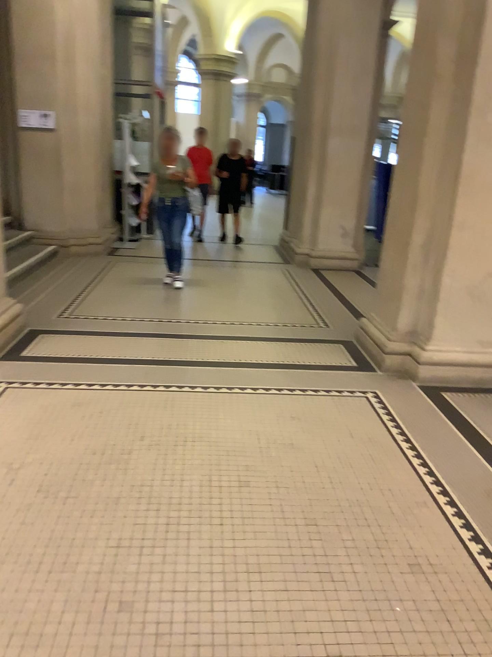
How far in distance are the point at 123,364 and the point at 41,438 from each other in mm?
1074

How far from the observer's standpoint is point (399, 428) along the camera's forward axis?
311 centimetres

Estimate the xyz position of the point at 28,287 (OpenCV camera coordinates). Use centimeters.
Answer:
(-199, -31, 499)

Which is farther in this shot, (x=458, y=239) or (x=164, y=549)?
(x=458, y=239)

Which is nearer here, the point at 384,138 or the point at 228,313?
the point at 384,138

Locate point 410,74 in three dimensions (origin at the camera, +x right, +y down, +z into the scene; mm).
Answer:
(1078, -1610, 3559)

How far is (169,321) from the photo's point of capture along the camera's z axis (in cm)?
466

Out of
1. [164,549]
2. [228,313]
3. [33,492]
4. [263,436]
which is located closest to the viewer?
[164,549]

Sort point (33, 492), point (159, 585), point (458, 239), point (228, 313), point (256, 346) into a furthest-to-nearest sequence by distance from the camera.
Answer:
point (228, 313)
point (256, 346)
point (458, 239)
point (33, 492)
point (159, 585)

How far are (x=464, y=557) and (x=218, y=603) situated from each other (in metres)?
1.00

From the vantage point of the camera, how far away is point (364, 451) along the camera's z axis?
2.85 m

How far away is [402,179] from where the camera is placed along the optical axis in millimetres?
3816

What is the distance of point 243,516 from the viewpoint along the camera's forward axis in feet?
7.45

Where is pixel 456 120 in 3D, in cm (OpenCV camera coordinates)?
(138, -131, 355)

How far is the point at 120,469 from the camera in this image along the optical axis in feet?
8.33

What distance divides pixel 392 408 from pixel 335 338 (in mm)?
1253

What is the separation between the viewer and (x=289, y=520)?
2252 millimetres

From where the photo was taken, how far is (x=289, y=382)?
3.67 metres

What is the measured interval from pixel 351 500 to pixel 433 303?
1.85 m

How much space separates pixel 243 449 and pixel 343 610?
109 cm

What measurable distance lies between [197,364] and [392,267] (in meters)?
1.60

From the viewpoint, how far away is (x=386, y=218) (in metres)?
4.00

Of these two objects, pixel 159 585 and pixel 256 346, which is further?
pixel 256 346
